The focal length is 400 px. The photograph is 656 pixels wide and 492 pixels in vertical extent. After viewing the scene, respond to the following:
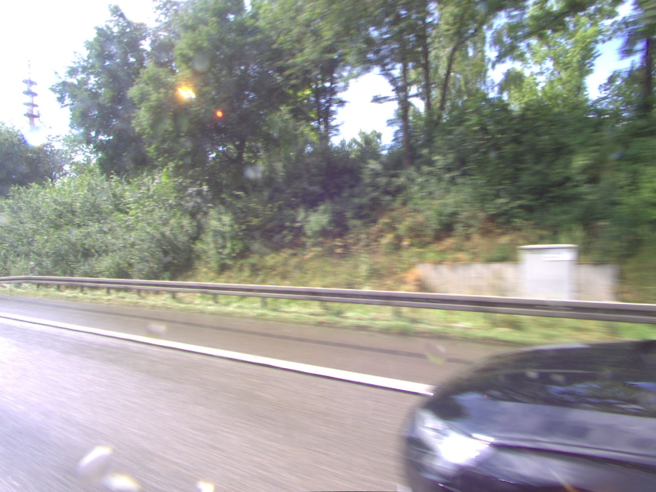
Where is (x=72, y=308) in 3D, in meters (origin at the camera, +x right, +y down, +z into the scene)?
(-7.60, 1.78, 12.47)

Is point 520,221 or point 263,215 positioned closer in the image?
point 520,221

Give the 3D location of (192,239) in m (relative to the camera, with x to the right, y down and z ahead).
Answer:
(-6.15, -0.28, 18.81)

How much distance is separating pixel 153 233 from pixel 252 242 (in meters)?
4.90

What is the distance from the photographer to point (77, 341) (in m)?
7.50

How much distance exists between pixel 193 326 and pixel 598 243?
10043mm

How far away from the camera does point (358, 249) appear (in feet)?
48.0

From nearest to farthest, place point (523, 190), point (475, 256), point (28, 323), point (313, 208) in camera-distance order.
point (28, 323) → point (475, 256) → point (523, 190) → point (313, 208)

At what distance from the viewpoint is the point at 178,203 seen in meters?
20.9

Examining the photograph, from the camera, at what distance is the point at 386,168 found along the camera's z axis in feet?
56.3

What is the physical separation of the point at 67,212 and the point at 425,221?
21.5m

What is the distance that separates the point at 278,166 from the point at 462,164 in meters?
7.61

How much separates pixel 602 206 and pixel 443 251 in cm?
445

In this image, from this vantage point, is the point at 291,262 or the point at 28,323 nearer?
the point at 28,323

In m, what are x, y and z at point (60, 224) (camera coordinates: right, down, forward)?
(-16.32, -1.29, 25.68)

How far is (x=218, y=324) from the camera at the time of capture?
365 inches

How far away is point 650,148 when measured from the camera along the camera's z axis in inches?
448

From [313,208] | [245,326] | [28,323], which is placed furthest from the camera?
[313,208]

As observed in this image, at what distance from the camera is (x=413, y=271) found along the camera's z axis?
39.6 feet

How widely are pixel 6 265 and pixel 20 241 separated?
6.55 feet

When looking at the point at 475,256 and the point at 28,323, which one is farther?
the point at 475,256

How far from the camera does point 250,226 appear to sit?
17873mm

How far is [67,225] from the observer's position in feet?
78.6
